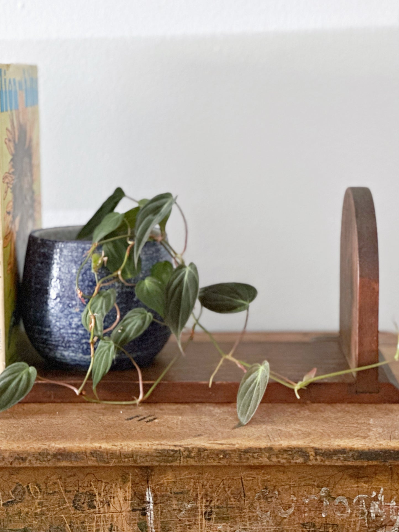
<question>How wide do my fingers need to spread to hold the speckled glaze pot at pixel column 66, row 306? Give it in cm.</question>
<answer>I'd put it at 11.9 cm.</answer>
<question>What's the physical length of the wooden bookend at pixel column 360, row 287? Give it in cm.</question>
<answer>close to 15.3 cm</answer>
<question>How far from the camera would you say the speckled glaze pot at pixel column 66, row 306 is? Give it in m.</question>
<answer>0.668 m from the camera.</answer>
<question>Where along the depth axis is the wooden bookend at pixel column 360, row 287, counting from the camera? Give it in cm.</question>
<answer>It's about 63.4 cm away.</answer>
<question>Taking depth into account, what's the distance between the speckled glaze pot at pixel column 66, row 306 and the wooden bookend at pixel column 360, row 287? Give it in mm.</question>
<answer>My estimate is 221 mm.</answer>
